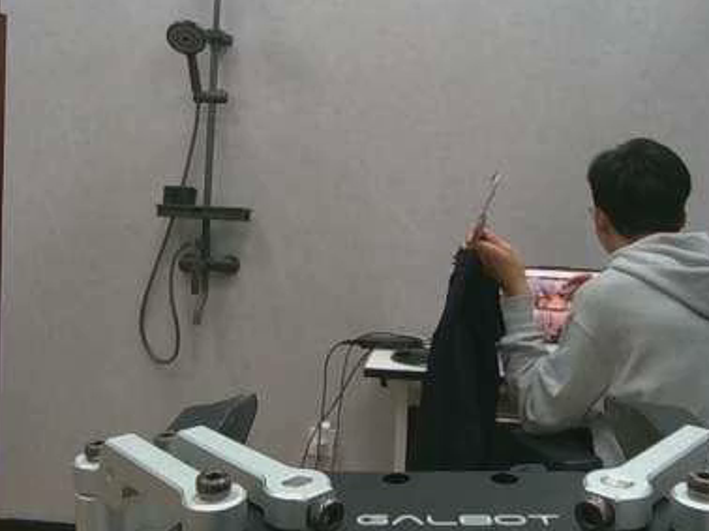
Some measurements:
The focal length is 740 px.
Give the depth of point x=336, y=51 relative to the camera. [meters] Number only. 2.359
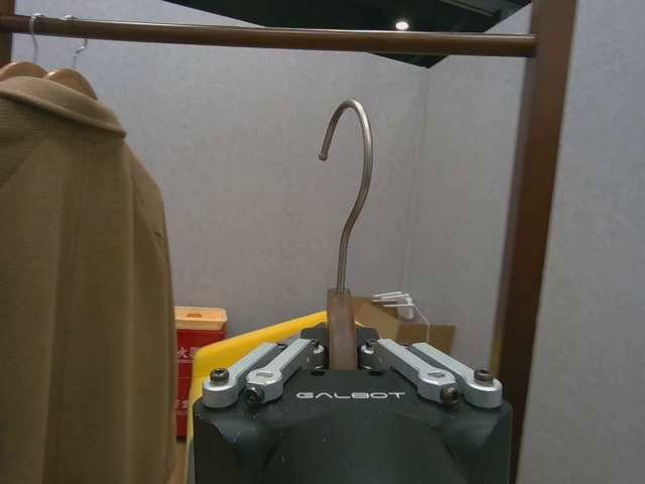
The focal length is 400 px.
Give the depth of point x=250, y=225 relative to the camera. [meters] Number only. 2.184
